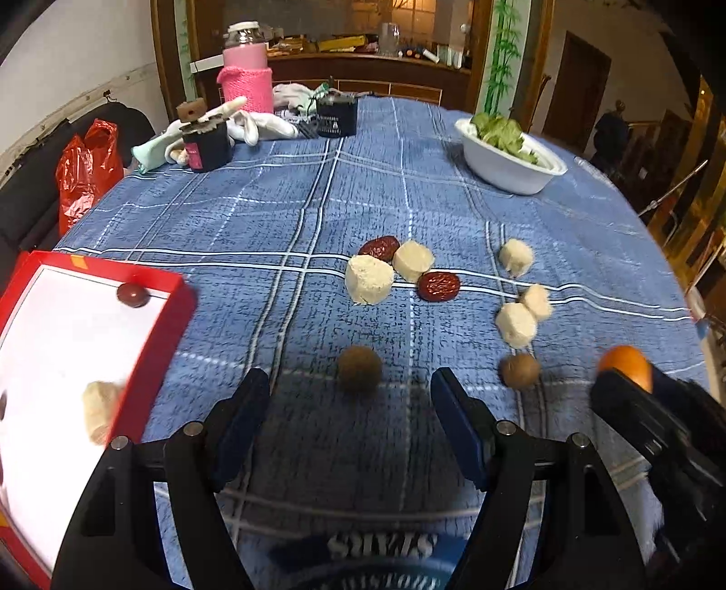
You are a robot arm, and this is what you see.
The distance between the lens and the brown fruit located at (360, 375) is 13.2 centimeters.
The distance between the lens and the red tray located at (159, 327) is 12.7 centimeters.
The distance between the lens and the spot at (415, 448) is 12.0 centimeters.
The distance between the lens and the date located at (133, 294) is 15.3 centimeters.
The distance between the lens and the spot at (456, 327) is 16.3 centimeters.
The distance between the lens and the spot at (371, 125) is 36.2 centimeters.
